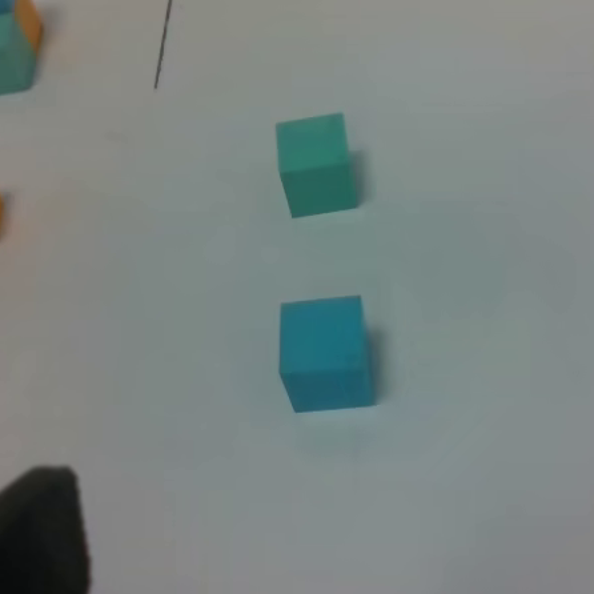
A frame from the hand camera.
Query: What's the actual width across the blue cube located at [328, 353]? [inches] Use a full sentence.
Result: The blue cube located at [328, 353] has a width of 1.6 in.
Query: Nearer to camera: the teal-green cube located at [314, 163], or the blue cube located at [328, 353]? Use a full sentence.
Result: In the depth comparison of the teal-green cube located at [314, 163] and the blue cube located at [328, 353], the closer one is the blue cube.
